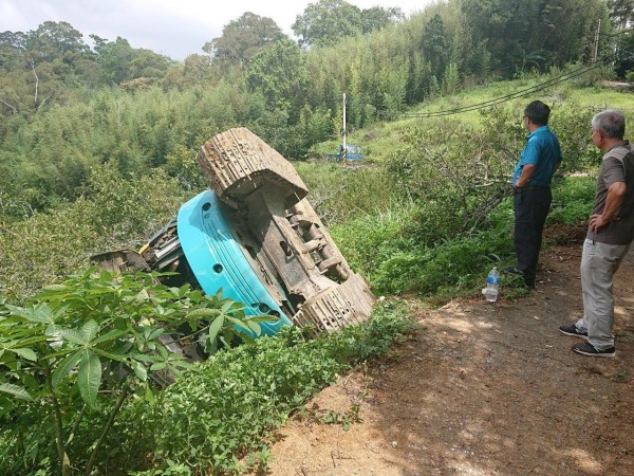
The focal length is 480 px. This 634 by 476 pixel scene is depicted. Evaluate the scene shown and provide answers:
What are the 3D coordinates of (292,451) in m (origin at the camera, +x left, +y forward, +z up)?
(0.14, 2.81, -1.25)

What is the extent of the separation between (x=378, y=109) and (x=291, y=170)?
1107 inches

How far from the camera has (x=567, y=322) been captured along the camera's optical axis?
4226 mm

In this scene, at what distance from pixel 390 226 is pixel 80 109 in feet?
121

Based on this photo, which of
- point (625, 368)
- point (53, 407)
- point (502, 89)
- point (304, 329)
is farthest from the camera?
point (502, 89)

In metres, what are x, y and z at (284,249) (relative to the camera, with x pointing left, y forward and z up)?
(0.37, 5.55, -0.13)

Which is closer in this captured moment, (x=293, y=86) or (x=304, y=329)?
(x=304, y=329)

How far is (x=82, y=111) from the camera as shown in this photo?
37.6m

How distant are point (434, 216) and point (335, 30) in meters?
52.8

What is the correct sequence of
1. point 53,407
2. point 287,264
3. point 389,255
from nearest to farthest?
point 53,407 → point 287,264 → point 389,255

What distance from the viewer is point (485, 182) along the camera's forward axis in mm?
7291

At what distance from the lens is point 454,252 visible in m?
6.02

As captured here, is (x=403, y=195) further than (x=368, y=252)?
Yes

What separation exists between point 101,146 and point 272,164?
2968cm

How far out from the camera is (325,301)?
474cm

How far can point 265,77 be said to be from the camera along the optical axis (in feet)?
113

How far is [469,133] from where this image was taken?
32.2 ft

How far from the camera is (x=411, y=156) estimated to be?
392 inches

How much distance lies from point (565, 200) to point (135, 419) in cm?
760

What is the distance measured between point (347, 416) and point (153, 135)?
104ft

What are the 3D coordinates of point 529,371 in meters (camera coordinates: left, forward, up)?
(-1.57, 3.48, -0.99)

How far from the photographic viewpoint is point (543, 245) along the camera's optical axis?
6018 mm

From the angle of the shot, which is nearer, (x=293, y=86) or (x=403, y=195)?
(x=403, y=195)
